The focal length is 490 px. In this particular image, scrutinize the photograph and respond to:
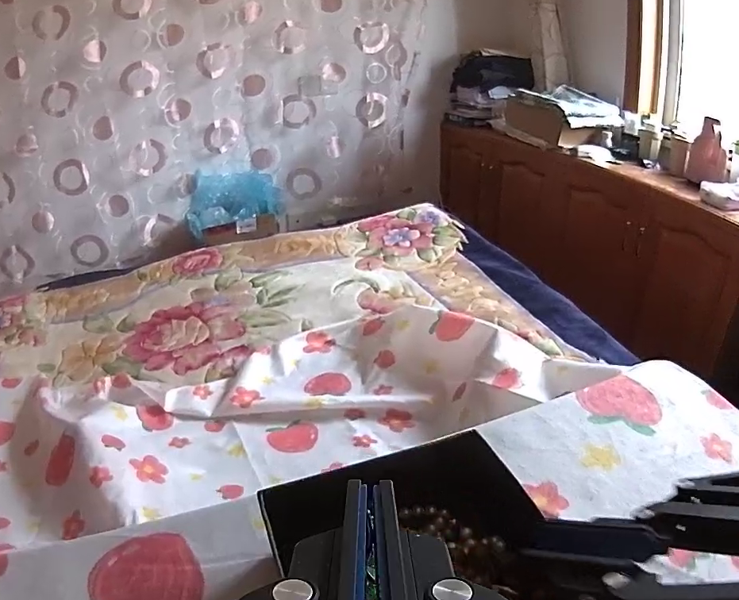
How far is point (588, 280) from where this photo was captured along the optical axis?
5.184ft

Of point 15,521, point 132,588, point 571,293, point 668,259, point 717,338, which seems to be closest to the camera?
point 132,588

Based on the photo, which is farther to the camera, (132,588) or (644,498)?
(644,498)

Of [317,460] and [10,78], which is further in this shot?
[10,78]

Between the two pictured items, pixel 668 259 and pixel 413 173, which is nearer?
pixel 668 259

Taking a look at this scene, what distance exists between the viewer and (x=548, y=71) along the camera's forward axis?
183.3cm

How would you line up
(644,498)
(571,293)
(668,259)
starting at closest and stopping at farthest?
(644,498) → (668,259) → (571,293)

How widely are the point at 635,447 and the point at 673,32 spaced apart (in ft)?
6.465

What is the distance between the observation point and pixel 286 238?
134.7cm

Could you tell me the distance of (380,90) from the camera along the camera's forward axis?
6.450ft

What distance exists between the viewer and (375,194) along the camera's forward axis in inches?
85.43

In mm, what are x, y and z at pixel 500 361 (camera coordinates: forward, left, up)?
(703, -194, -88)

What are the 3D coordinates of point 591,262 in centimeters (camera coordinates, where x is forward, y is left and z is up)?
(154.7, -75.4, 14.8)

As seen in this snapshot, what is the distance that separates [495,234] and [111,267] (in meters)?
1.613

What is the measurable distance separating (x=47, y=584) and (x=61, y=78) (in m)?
1.858

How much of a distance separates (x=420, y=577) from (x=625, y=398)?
0.358 metres

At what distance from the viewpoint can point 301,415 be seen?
2.450ft

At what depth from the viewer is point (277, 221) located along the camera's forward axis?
1908 mm

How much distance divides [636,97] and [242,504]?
6.541ft

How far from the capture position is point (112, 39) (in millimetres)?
1465

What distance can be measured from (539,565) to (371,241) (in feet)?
4.038

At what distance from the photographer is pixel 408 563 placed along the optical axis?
0.084 metres

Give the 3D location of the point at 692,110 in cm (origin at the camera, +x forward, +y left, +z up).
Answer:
(155.1, -127.9, 81.8)
